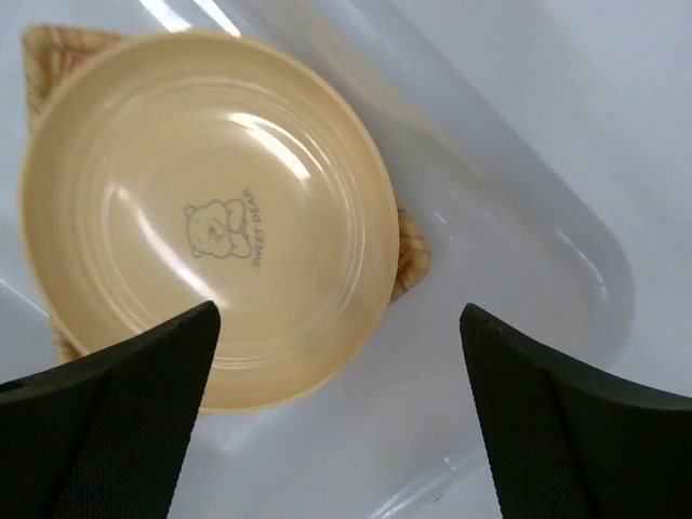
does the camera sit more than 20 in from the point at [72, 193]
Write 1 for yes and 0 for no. 0
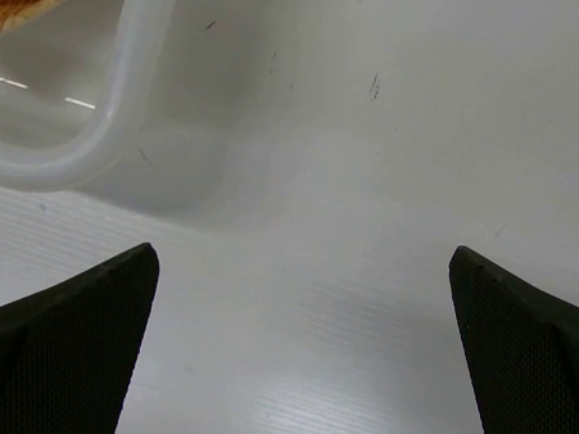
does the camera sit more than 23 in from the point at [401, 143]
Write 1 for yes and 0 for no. 0
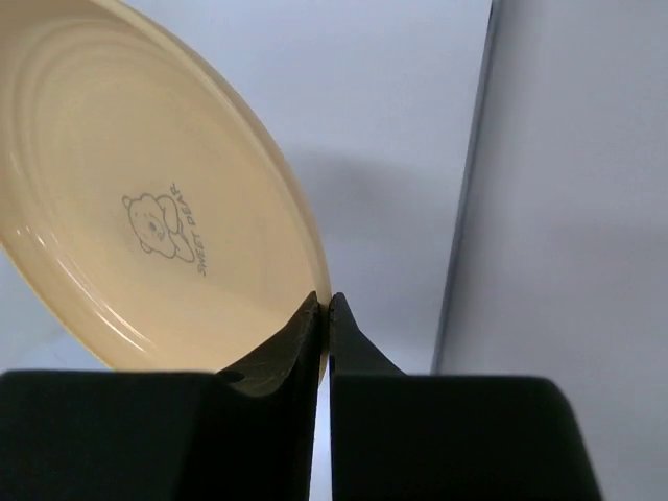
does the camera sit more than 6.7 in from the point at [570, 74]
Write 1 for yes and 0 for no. 1
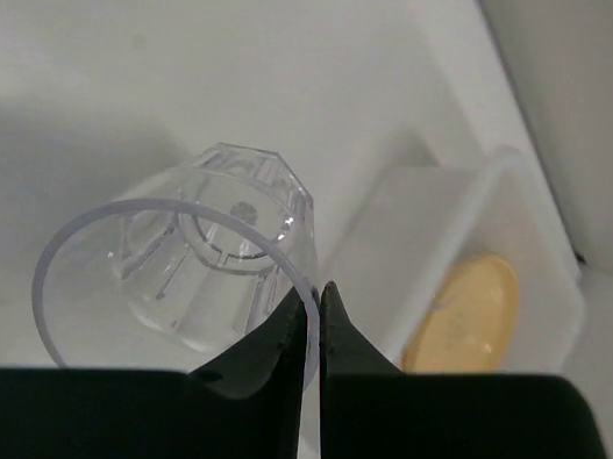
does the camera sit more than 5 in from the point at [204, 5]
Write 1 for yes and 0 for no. 1
